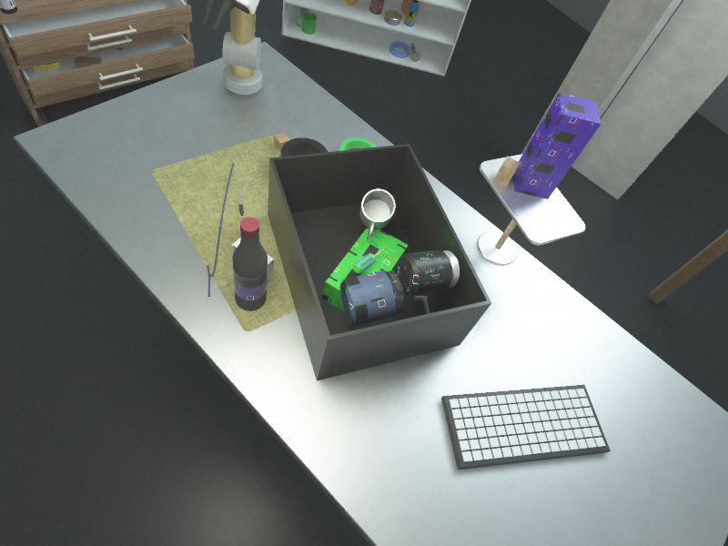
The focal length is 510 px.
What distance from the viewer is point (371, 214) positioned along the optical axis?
3.492 ft

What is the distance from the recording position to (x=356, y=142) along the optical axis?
1275mm

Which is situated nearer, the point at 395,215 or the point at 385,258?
the point at 385,258

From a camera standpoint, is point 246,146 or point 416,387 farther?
point 246,146

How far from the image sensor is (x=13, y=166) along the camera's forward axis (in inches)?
73.36

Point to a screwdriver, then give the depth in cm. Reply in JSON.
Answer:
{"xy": [365, 262], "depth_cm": 97.9}

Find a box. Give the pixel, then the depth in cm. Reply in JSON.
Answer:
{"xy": [556, 145], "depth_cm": 92.5}

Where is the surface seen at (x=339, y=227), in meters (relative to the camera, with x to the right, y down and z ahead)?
(-0.054, -0.101, 1.134)

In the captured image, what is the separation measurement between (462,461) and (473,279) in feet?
1.04

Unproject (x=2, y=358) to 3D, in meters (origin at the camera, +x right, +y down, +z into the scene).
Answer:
(-1.055, 0.251, 1.481)

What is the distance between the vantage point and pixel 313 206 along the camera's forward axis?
1139mm

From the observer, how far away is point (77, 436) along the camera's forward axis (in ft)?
4.61

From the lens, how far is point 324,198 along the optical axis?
1.13 meters

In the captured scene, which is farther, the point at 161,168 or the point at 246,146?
the point at 246,146

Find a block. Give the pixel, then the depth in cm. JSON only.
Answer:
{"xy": [506, 171], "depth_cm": 101.2}

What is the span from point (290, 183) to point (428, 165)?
1.32 meters

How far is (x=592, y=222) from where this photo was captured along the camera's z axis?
2245 millimetres

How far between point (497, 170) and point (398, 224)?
250mm

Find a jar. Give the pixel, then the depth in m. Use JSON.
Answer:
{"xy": [372, 297], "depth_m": 0.877}

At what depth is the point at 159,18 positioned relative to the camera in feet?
6.11

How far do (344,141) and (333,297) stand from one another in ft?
1.50
